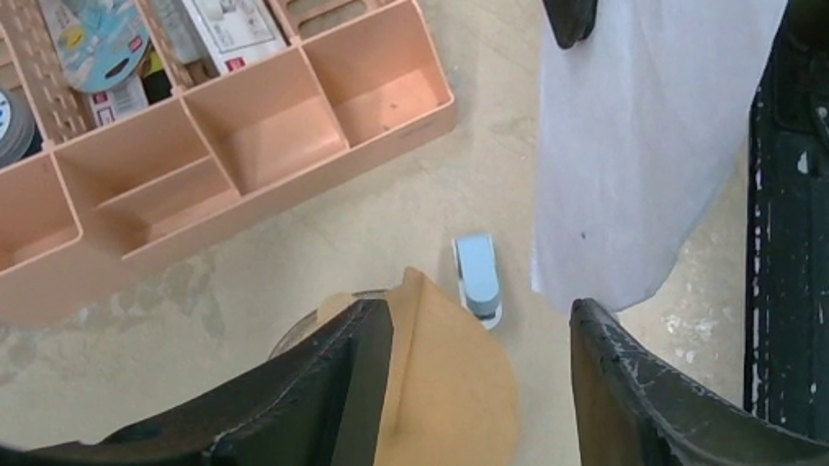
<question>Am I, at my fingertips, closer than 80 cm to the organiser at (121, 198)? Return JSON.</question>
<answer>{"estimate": true}</answer>
